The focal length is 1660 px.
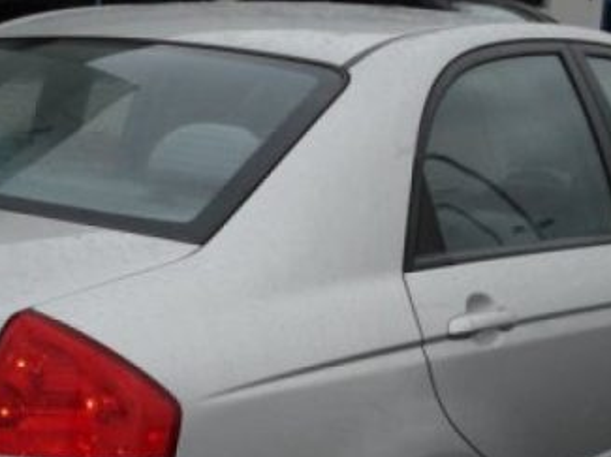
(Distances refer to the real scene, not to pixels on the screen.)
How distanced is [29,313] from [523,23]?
2.01 meters

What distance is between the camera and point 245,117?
354 centimetres

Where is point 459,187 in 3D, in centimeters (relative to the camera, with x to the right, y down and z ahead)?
(34, -9, 374)

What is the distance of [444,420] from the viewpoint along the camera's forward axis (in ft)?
11.1

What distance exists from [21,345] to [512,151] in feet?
5.24

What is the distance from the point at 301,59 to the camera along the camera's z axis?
3739 mm

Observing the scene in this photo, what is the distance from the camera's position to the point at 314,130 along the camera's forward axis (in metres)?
3.44

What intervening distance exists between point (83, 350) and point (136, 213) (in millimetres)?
532

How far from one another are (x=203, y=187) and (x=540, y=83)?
1222mm

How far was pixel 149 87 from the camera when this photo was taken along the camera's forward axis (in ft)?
12.3

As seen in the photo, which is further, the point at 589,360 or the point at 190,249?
the point at 589,360

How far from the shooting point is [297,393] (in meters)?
3.04

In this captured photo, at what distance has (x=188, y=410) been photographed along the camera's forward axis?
112 inches

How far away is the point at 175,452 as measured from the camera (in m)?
2.81

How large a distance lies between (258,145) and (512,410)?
806mm

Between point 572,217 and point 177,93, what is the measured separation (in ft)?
3.48

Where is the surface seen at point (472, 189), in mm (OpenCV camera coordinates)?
(376, -88, 3782)

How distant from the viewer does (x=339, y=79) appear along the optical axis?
362cm

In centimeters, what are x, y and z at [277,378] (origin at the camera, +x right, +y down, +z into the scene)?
(-5, 27, 301)

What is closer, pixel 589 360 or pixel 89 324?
pixel 89 324
